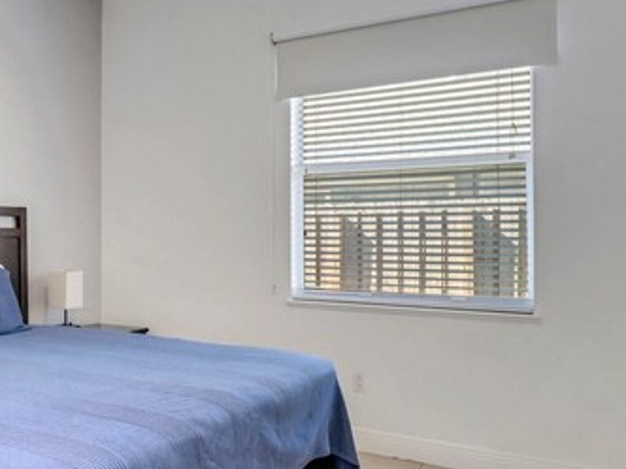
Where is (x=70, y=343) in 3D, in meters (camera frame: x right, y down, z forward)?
(-1.14, 0.51, 2.72)

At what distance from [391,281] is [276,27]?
1.62 metres

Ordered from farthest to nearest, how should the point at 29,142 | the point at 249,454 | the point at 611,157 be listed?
the point at 29,142 → the point at 611,157 → the point at 249,454

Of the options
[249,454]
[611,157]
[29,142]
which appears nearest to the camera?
[249,454]

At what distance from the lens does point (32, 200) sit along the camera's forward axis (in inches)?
143

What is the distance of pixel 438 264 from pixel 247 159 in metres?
1.27

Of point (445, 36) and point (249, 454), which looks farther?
point (445, 36)

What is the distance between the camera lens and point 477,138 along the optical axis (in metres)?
3.31

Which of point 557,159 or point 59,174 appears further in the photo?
point 59,174

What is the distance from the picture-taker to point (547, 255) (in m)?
3.13

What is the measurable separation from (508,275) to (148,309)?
2219mm

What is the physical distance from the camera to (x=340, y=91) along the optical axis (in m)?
3.52

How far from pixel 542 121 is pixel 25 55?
9.47 ft

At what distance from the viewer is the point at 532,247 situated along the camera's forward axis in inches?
125

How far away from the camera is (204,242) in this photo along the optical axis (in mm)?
3861

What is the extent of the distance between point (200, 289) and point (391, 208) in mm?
1287

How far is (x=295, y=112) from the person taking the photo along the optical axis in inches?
145

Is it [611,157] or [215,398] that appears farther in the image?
[611,157]

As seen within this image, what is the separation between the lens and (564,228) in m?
3.11

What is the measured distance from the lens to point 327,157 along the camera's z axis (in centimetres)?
363

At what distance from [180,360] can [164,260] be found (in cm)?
169

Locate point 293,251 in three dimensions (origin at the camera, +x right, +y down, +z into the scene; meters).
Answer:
(-0.13, 0.10, 3.66)

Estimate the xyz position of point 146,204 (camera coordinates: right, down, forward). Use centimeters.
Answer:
(-113, -20, 404)
